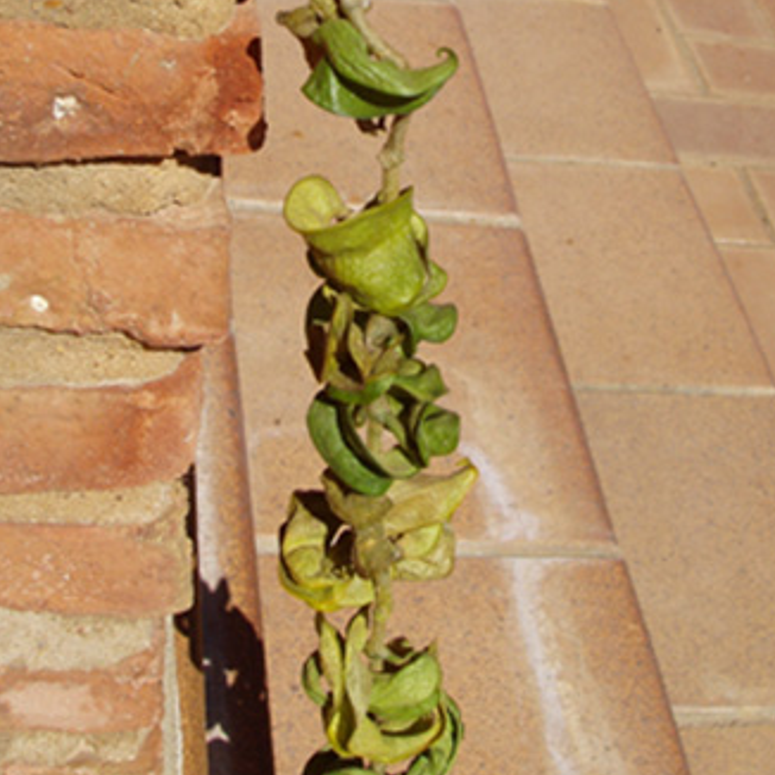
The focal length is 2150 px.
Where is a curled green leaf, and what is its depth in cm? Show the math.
Pixel: (369, 77)
Edge pixels: (314, 67), (438, 89)
Size in the image = √((438 − 314)² + (89 − 67)²) = 126 px
Physical size ≈ 4.4 cm
Depth = focal length × physical size / size in the image = 2150 × 4.4 / 126 = 75.1 cm
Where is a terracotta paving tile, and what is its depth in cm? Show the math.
Pixel: (471, 369)
Edge pixels: (234, 293), (590, 464)
Size in the image = √((590 − 234)² + (464 − 293)²) = 395 px
Physical size ≈ 23.1 cm
Depth = focal length × physical size / size in the image = 2150 × 23.1 / 395 = 125.7 cm
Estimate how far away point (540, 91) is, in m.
1.663
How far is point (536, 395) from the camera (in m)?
1.271
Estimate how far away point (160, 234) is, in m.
0.937
